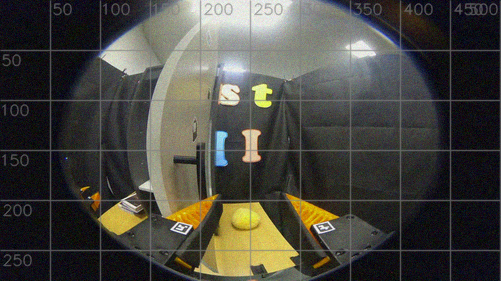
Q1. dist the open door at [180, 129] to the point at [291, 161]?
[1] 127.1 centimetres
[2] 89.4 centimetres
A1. 2

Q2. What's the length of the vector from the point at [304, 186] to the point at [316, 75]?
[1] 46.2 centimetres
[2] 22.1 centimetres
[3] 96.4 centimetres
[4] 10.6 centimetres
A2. 3

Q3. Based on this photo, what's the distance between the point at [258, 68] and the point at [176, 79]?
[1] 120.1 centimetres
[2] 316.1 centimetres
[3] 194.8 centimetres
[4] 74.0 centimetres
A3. 1

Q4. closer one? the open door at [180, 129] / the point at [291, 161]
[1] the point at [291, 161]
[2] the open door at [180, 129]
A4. 2

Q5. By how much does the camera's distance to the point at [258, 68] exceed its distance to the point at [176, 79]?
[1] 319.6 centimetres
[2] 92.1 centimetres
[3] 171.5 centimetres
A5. 2

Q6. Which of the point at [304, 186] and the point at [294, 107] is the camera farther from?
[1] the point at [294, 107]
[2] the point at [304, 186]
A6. 1

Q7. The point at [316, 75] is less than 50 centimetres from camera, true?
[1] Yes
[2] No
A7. 2

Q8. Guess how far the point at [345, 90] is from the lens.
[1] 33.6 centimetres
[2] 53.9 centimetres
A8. 2

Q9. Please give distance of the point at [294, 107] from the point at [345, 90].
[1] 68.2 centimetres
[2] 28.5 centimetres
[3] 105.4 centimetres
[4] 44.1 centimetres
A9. 4

